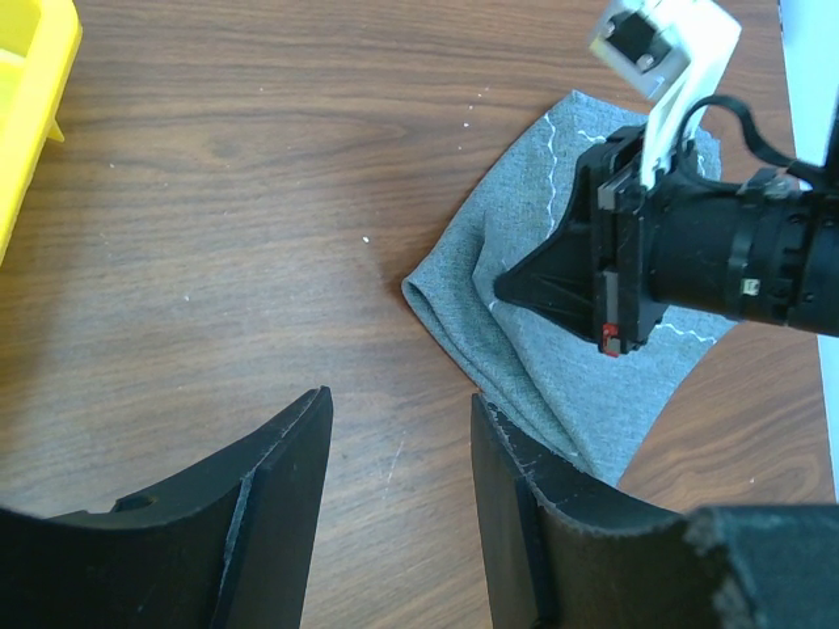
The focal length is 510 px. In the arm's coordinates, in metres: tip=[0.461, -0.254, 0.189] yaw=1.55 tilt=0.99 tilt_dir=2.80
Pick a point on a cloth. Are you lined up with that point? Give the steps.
Cloth: pixel (586, 402)
Going straight down, the gripper lands at: (284, 380)
Error right in the image ≈ 0.222 m
Error up in the image ≈ -0.021 m
Image right, in the arm's axes = (cos(yaw), sin(yaw)) = (cos(1.55), sin(1.55)) = (0.021, 1.000)
Image up, in the arm's axes = (-sin(yaw), cos(yaw)) = (-1.000, 0.021)
Move = error right * image right + error up * image up = 0.222 * (0.021, 1.000) + (-0.021) * (-1.000, 0.021) = (0.026, 0.222) m
New position = tip + move = (0.461, -0.254) + (0.026, 0.222) = (0.487, -0.032) m
Length of the move = sqrt(0.026^2 + 0.222^2) = 0.224 m
Lined up (within 0.02 m)? 0.224 >= 0.02, so no
